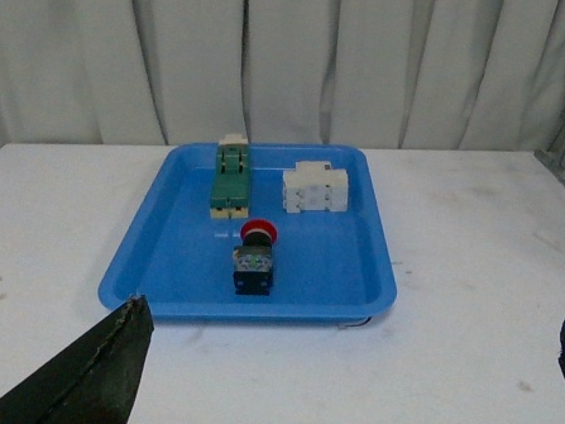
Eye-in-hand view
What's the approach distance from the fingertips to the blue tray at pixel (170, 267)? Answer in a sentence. The remaining forward travel before the fingers are even with the blue tray at pixel (170, 267) is 331 mm.
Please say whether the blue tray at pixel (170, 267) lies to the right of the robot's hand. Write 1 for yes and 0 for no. 0
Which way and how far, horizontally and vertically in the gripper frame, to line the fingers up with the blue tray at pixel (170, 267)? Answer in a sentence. In the tool frame, pointing the fingers straight at the blue tray at pixel (170, 267) calls for a shift of 142 mm to the left and 248 mm down.
